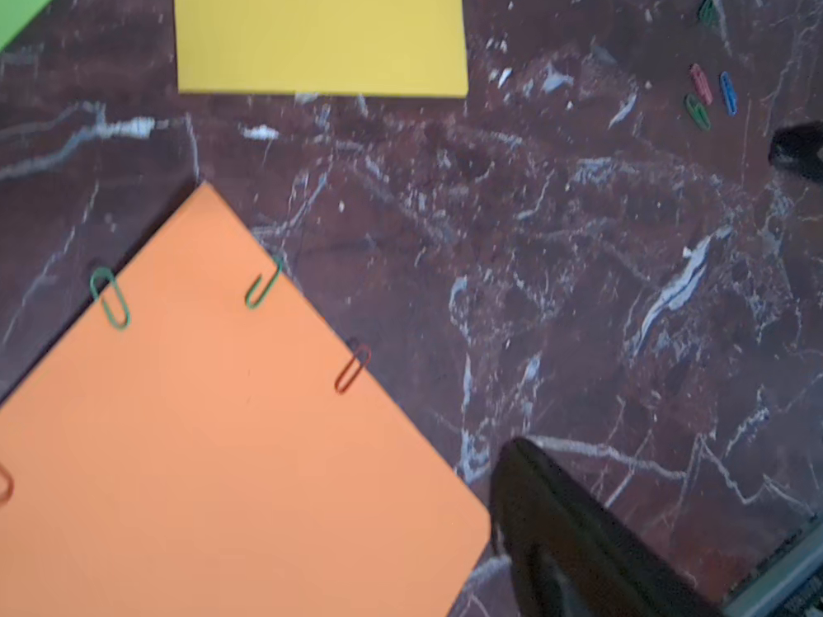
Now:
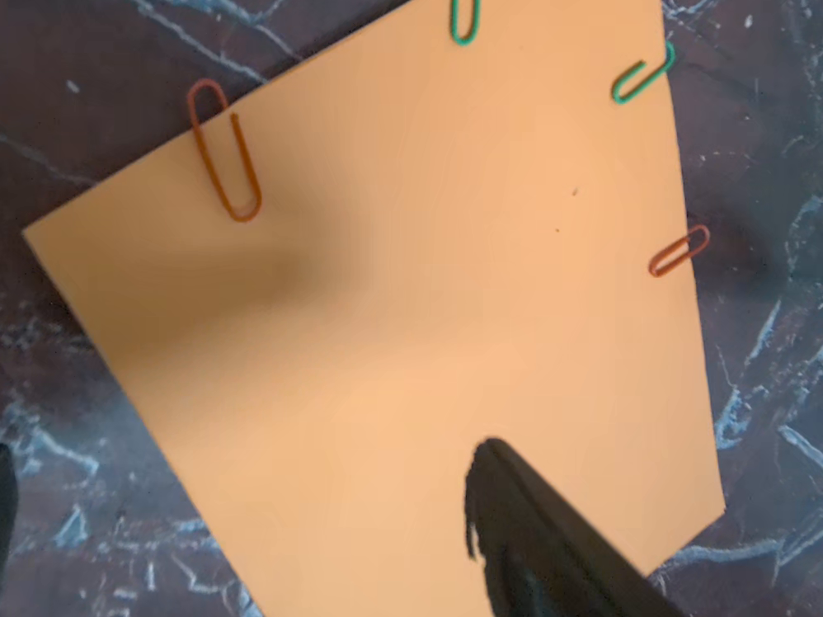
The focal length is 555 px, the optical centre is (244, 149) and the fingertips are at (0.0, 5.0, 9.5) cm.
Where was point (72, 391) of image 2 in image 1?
out of view
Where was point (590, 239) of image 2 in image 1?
[275, 396]
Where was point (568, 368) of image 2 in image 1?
[301, 485]
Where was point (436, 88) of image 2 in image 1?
[115, 361]
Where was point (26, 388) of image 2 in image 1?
out of view
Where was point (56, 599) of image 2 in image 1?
out of view
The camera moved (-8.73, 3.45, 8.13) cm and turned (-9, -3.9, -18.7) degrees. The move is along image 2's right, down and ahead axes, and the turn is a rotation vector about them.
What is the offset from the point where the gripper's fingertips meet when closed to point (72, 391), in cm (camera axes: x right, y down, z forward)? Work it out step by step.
Same point in image 1: out of view, so can't triangulate
Depth ≈ 10.9 cm
Right of the camera ≈ -3.4 cm
Down from the camera ≈ 4.5 cm
Offset = (right, down, depth) − fingertips = (-3.4, 4.5, 10.9) − (0.0, 5.0, 9.5) = (-3.4, -0.5, 1.4) cm
Is that point where the fingertips would close? maybe
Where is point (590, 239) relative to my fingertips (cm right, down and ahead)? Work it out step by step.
Same point in image 1: (275, 396)
Lens distortion: small
Corrected for the turn = (275, 396) rotated by (9, 3.9, 18.7) degrees = (247, 302)
Parallax in x = 247 − 590 = -343 px
Pixels from centre = 247 − 244 = 3 px
Depth = (focal length × move right − pixels from centre × move ahead) ÷ parallax = (555 × (-8.73) − 3 × 8.13) ÷ (-343) = (-4845.15 − 24.39) ÷ (-343) = -4869.54 ÷ (-343) = 14.2 cm
Right of the camera = (x − centre x) × depth ÷ focal length = (590 − 244) × 14.2 ÷ 555 = 8.9 cm
Down from the camera = (y − centre y) × depth ÷ focal length = (239 − 149) × 14.2 ÷ 555 = 2.3 cm
Offset = (right, down, depth) − fingertips = (8.9, 2.3, 14.2) − (0.0, 5.0, 9.5) = (8.9, -2.7, 4.7) cm
Is that point where the fingertips would close? no
